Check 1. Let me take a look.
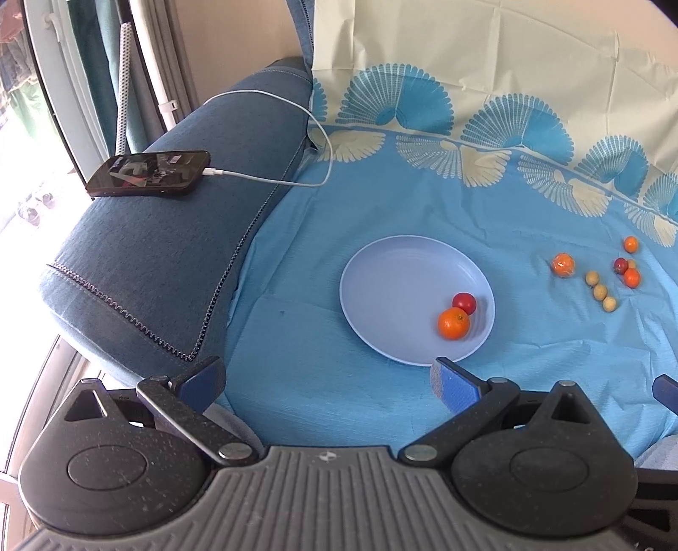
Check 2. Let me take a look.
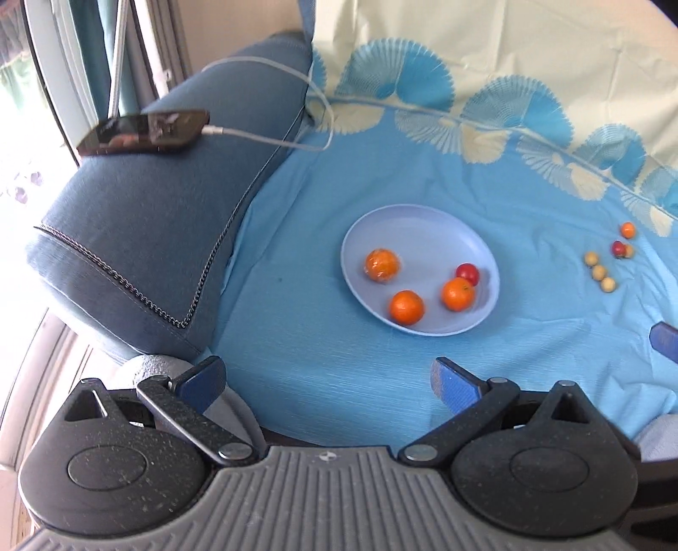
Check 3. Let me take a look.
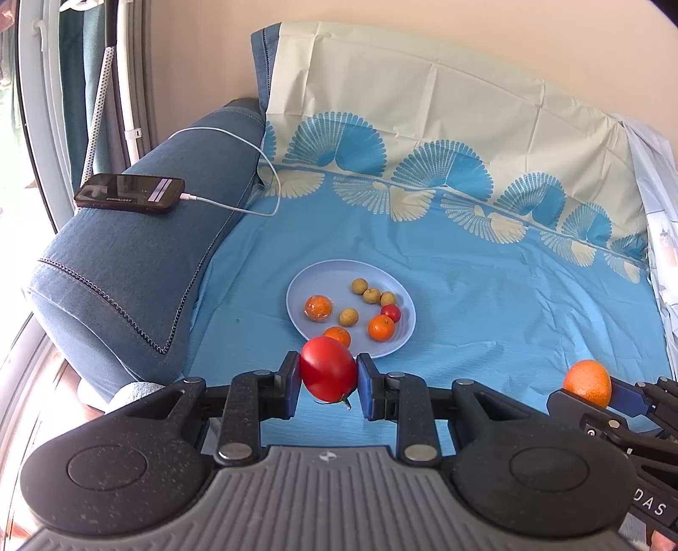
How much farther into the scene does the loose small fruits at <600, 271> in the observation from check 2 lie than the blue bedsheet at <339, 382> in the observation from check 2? Close to 2.7 inches.
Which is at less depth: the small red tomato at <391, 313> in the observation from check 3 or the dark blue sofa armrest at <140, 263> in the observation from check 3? The closer one is the dark blue sofa armrest.
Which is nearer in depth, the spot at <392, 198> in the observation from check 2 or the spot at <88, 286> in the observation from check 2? That's the spot at <88, 286> in the observation from check 2.
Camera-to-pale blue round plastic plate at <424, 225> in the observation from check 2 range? Its depth is about 16.2 inches.
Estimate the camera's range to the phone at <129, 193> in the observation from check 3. It's 13.6 inches away.
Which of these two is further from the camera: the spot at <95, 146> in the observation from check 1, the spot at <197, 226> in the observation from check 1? The spot at <95, 146> in the observation from check 1 sits farther back.
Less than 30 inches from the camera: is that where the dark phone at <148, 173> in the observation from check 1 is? yes
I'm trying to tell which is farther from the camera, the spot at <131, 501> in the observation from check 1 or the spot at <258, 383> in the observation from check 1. The spot at <258, 383> in the observation from check 1, by depth.
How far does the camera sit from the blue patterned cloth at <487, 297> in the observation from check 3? Around 21.7 inches.
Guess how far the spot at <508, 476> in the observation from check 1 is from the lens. That's 1.8 inches.
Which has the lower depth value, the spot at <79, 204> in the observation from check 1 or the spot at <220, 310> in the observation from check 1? Pretty sure it's the spot at <220, 310> in the observation from check 1.
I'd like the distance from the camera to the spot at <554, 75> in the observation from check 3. Its depth is about 24.1 inches.
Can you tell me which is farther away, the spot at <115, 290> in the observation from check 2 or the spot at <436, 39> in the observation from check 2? The spot at <436, 39> in the observation from check 2 is farther.
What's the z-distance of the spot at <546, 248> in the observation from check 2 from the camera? That's 16.1 inches.
